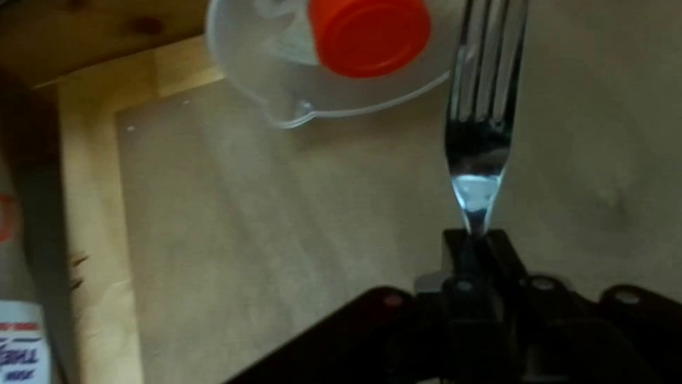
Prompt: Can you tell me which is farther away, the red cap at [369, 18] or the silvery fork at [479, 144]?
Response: the red cap

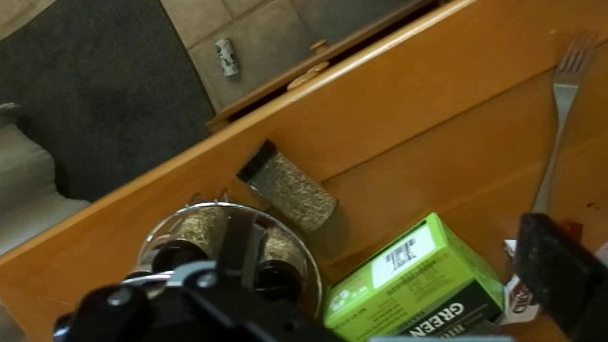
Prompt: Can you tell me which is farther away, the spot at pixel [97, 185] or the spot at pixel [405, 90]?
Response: the spot at pixel [97, 185]

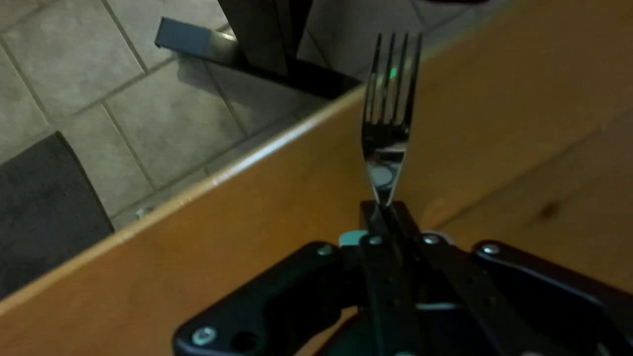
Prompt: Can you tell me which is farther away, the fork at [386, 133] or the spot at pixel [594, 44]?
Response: the spot at pixel [594, 44]

